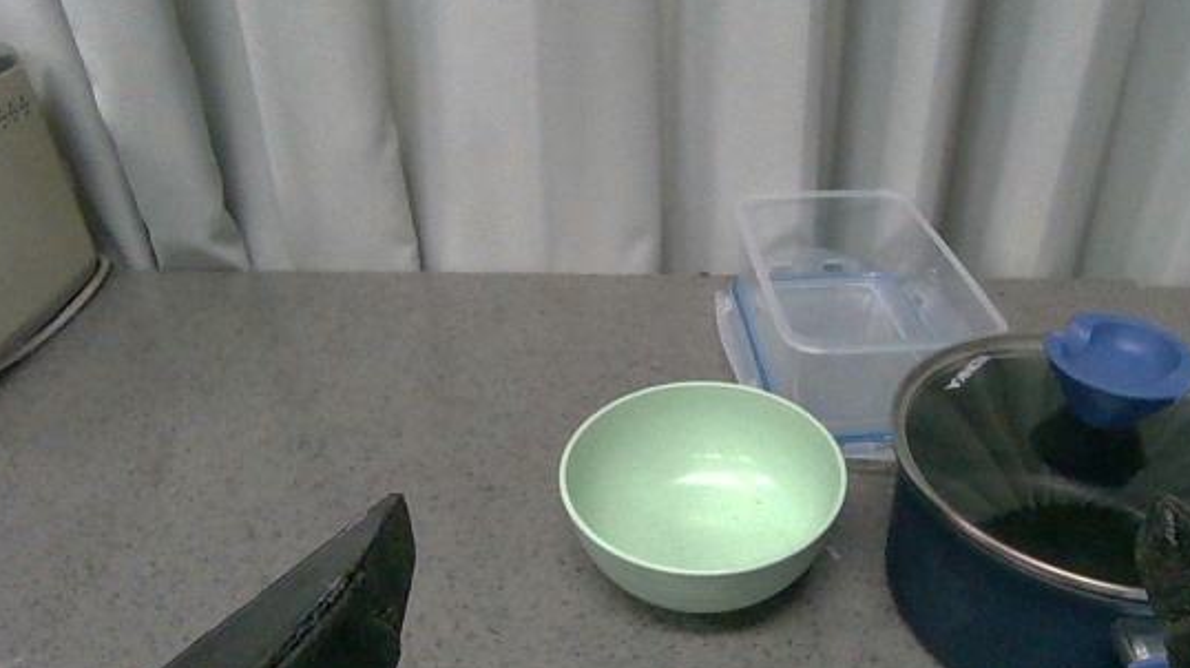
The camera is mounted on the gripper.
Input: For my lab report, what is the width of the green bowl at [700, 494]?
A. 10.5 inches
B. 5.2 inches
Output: B
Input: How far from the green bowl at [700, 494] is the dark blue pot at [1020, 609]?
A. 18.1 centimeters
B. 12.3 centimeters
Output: A
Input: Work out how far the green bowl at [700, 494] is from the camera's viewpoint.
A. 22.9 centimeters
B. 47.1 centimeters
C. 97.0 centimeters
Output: B
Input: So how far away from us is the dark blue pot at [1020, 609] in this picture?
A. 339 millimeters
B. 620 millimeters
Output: A
